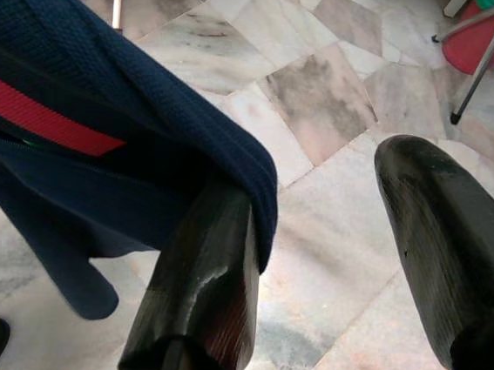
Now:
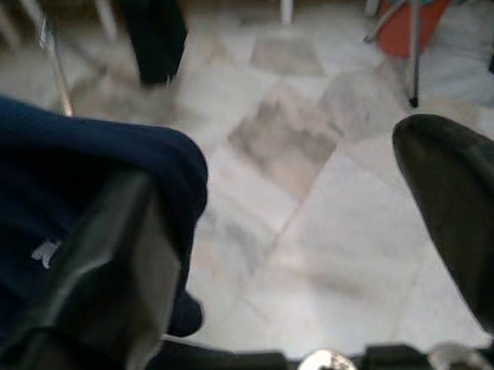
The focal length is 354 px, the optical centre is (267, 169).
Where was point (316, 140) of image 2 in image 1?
[350, 115]
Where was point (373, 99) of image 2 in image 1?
[418, 99]
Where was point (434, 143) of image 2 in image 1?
on the gripper
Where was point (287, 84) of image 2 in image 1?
[342, 49]
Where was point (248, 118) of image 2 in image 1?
[292, 67]
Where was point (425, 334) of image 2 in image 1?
[382, 330]
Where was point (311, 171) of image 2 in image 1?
[335, 143]
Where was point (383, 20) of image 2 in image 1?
[462, 25]
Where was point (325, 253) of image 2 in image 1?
[320, 223]
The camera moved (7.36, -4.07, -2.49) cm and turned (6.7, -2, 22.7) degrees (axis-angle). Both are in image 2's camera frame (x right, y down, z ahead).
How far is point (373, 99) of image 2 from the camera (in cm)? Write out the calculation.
In image 1: (418, 99)
Lens distortion: small
Corrected for the turn = (418, 99) rotated by (-6.7, 2, -22.7) degrees = (398, 85)
Disparity in x = 398 − 373 = 25 px
Pixels from centre = 398 − 267 = 131 px
Depth = (focal length × move right − pixels from centre × move ahead) ÷ disparity = (354 × 7.36 − 131 × (-2.49)) ÷ 25 = (2605.44 − (-326.19)) ÷ 25 = 2931.63 ÷ 25 = 117.3 cm
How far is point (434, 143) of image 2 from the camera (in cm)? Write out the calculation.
In image 1: it moves with the camera, so can't triangulate
Depth ≈ 7.8 cm
